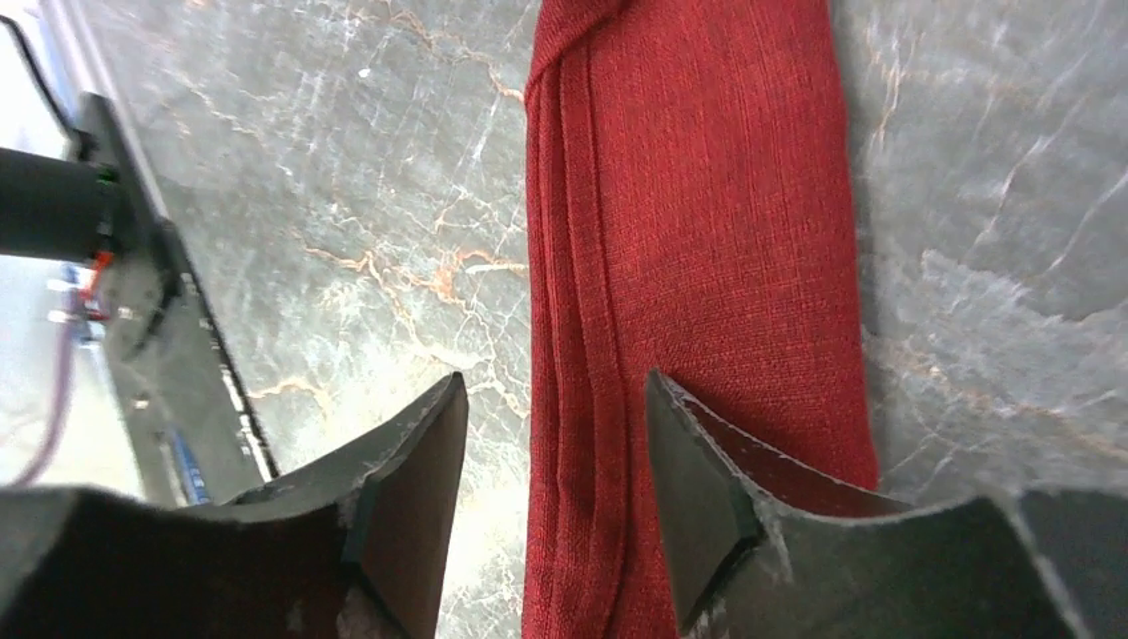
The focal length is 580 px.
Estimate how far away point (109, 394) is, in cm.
37.8
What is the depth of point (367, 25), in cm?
24.4
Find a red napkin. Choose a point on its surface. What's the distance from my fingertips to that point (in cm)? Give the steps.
Where the fingertips would meet: at (554, 386), depth ≈ 15.0 cm
Red napkin: at (691, 213), depth ≈ 15.0 cm
Forward = object depth - fingertip depth = 15.0 - 15.0 = 0.0 cm
Right of the fingertips ≈ 3.5 cm
Down from the fingertips ≈ -4.5 cm
Total distance = √(forward² + right² + down²) = √(0.0² + 3.5² + (-4.5)²) = 5.7 cm
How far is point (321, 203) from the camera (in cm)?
25.8
